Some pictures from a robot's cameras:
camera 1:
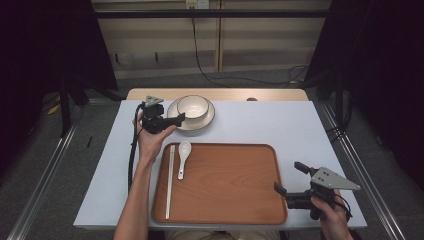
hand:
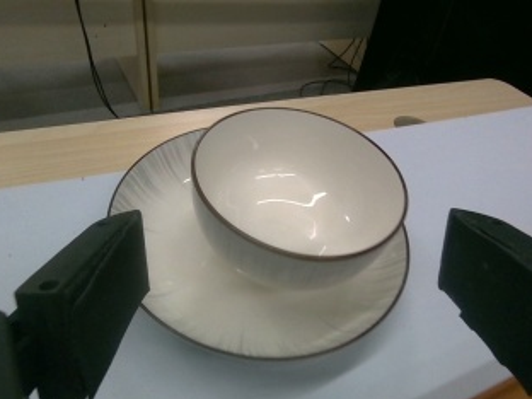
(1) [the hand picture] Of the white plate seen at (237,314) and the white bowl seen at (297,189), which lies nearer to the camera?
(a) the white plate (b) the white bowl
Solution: (a)
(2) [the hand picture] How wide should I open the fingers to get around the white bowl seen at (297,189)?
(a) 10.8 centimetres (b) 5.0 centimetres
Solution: (a)
